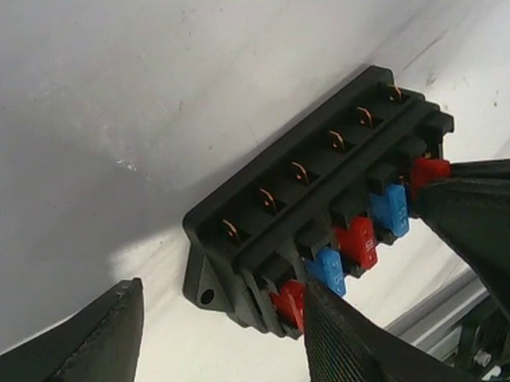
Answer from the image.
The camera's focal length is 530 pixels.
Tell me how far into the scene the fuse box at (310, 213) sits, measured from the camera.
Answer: 0.158 metres.
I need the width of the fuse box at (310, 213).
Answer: 0.052 metres.
